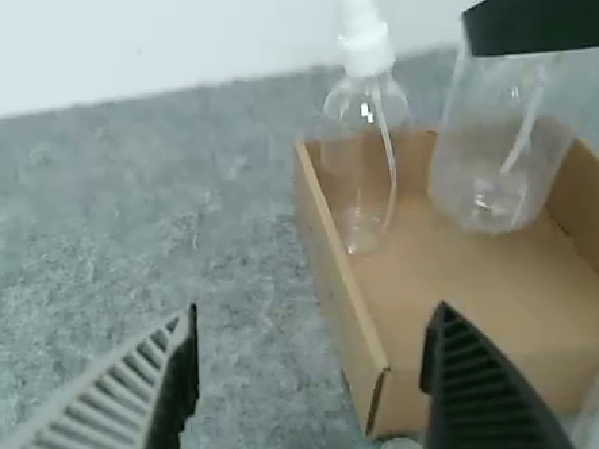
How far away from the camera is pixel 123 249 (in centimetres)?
40.1

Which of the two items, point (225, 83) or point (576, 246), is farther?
point (225, 83)

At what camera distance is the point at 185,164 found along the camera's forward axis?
1.545 ft

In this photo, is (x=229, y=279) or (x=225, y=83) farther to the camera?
(x=225, y=83)

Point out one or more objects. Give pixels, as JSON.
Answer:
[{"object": "standing bottle", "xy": [361, 135]}]

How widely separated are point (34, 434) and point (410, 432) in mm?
227

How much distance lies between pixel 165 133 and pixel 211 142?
0.141ft

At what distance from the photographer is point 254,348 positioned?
339 mm

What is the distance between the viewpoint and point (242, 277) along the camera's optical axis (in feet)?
1.25

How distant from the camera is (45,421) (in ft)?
0.29

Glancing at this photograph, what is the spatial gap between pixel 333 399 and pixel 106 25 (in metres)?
0.39

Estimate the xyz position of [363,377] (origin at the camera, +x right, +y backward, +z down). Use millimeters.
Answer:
(29, -278, 69)

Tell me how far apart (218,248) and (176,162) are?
0.344 feet

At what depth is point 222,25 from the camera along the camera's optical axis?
56.0 cm

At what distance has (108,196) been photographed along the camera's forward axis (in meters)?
0.44

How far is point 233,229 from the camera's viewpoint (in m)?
0.41

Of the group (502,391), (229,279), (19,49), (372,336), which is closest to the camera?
(502,391)

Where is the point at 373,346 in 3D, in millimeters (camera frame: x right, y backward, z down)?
(32, -262, 52)
